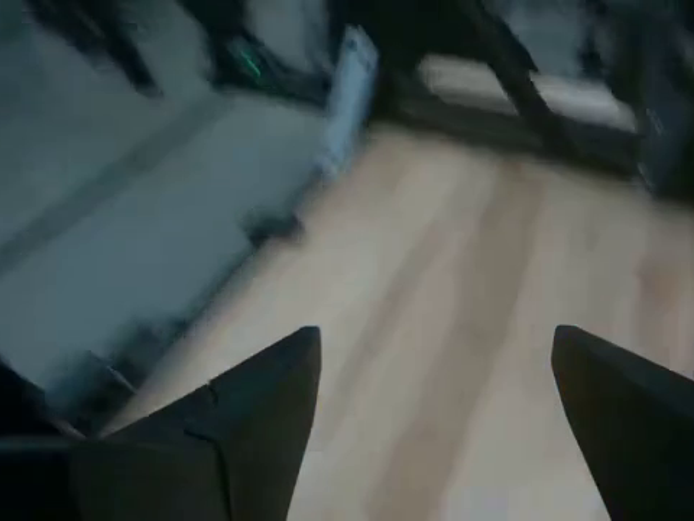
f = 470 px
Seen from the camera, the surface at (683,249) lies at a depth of 401 millimetres.
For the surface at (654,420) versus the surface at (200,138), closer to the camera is the surface at (654,420).
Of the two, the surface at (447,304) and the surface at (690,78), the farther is the surface at (447,304).
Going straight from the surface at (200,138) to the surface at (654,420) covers 2303 millimetres.
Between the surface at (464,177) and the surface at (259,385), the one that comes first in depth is the surface at (259,385).
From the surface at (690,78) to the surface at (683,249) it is 200 millimetres.
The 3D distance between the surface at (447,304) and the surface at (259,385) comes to 332 millimetres.
